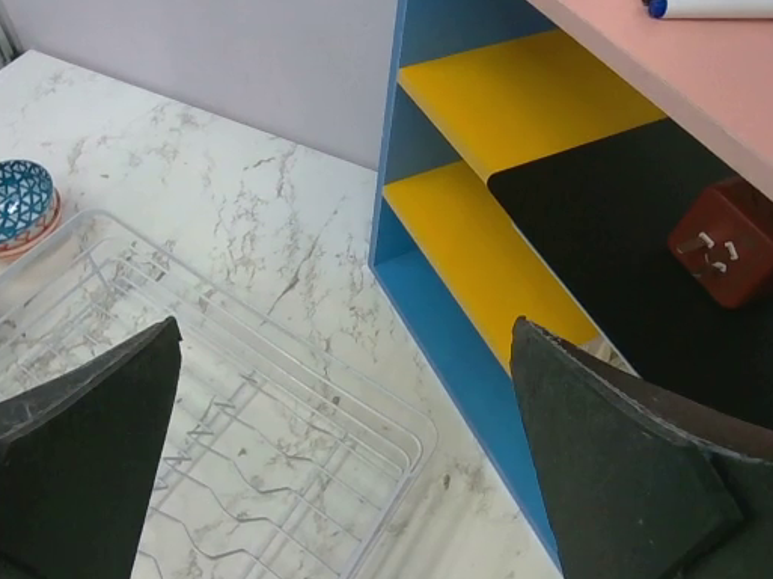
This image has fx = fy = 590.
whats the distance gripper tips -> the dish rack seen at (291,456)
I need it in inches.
17
